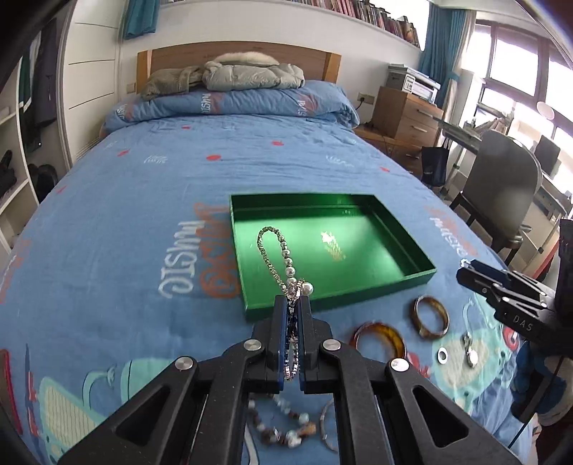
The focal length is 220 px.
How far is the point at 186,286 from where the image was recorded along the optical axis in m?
0.255

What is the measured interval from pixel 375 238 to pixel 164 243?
363mm

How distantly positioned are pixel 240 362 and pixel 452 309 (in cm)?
36.6

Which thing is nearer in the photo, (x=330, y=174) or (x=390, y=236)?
(x=390, y=236)

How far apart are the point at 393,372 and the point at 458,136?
1.700 m

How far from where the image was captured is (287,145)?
70.9 cm

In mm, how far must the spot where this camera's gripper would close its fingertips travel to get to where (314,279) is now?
168

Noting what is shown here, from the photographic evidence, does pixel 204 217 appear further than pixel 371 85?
No

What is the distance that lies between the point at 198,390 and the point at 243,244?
0.888 ft

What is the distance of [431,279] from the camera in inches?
13.04

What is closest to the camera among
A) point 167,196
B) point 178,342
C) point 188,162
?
point 178,342

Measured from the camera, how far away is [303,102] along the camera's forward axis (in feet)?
3.580

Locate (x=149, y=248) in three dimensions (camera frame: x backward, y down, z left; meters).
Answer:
(-0.289, 0.007, 0.218)

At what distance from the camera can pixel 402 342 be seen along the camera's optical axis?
0.749 feet

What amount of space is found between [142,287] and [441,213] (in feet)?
2.350

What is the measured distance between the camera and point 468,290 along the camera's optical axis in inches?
12.49

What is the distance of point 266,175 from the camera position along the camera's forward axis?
0.506 meters

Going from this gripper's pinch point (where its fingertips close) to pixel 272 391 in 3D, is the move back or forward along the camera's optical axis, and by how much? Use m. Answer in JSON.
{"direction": "back", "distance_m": 0.065}

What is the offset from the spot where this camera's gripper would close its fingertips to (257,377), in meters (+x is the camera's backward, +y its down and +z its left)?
(0.065, 0.012, 0.012)

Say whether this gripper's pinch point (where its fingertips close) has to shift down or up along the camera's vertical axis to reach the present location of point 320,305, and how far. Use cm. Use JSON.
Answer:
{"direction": "down", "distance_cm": 3.8}

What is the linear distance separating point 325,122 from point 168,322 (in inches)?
50.78

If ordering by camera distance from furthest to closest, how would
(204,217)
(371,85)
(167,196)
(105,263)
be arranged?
(371,85) → (167,196) → (204,217) → (105,263)

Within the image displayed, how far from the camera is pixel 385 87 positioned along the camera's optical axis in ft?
4.739

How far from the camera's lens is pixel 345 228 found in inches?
15.43

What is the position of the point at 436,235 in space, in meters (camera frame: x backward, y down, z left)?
(-0.438, -0.020, -0.340)

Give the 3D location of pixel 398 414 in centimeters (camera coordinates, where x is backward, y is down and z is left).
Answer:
(-4.6, 5.3, -3.3)

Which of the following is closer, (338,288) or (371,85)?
(338,288)
